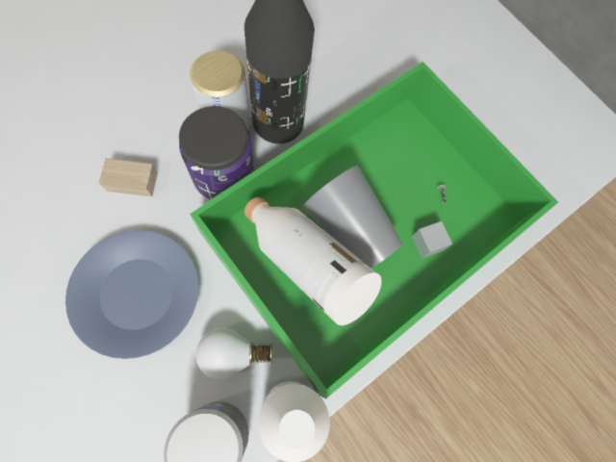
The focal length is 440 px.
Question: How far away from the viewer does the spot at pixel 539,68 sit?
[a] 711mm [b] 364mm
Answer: a

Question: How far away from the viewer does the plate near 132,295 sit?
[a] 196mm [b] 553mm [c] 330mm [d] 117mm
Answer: b

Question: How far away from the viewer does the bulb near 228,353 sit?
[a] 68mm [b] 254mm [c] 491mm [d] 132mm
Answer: c

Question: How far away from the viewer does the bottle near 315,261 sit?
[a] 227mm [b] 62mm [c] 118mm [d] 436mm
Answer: d

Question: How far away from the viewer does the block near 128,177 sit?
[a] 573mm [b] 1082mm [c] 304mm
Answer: a

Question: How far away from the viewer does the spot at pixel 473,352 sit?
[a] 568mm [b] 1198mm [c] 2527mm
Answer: b

